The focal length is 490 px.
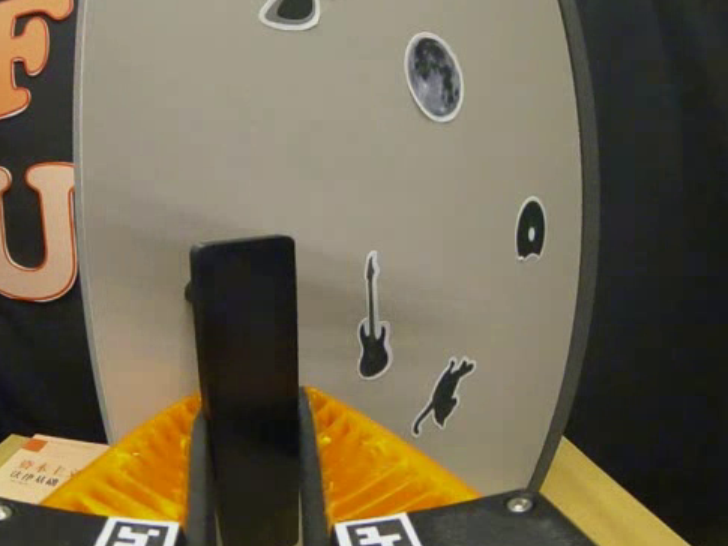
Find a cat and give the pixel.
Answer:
(445, 396)

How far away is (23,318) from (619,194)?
1130mm

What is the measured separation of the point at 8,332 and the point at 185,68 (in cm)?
88.3

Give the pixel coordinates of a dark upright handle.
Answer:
(246,378)

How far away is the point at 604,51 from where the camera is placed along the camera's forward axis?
0.787 m

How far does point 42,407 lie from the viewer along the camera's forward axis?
0.794 meters

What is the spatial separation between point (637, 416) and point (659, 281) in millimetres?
349

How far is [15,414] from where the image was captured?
802mm

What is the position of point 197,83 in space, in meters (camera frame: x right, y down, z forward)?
(-0.051, -0.067, 0.135)

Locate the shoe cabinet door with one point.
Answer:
(264, 122)

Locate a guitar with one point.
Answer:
[374, 353]

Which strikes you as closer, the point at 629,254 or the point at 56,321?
the point at 56,321

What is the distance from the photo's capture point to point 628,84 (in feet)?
2.629

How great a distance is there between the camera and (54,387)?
783mm

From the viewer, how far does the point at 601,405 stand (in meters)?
0.927

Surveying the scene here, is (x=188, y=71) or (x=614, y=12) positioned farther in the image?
(x=614, y=12)

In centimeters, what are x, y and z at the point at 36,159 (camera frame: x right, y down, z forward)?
(-54.5, -20.2, 67.1)

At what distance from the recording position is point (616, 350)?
90.0 centimetres

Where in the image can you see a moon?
(434,77)

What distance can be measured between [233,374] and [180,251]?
4.5cm

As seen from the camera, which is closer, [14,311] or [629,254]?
[14,311]

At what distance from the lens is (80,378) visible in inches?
30.47
